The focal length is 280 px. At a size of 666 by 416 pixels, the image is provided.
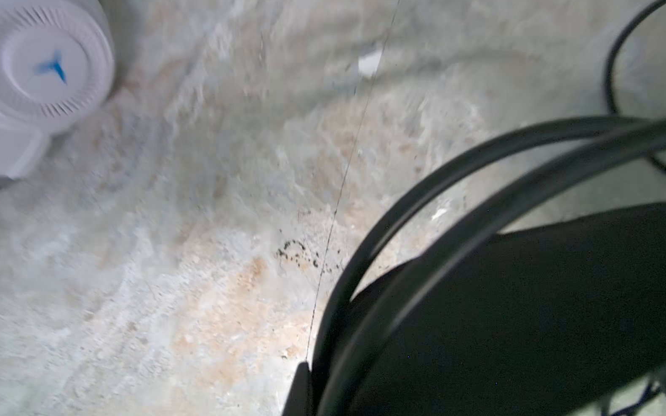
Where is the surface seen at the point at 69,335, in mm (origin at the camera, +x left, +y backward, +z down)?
(200, -202, 91)

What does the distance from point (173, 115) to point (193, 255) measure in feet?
0.322

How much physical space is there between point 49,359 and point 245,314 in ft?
0.511

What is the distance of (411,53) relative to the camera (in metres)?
0.209

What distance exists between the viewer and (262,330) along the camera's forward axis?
20.4 centimetres

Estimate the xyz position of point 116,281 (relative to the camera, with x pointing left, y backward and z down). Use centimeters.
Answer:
(16.3, -20.3, 5.2)

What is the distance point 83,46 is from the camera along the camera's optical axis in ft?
0.534

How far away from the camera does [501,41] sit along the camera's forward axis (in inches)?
8.27

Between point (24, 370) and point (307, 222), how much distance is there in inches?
9.53

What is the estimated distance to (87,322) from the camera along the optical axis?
202mm

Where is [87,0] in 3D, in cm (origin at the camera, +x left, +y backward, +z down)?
(14.4, -16.1, -11.4)

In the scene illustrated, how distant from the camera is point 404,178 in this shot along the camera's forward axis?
0.208 metres

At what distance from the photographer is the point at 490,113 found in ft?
0.686

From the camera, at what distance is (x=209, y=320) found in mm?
204

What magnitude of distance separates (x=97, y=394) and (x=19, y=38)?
0.732 ft

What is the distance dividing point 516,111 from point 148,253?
28.4 centimetres

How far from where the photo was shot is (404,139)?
208mm

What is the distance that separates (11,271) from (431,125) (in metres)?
0.332
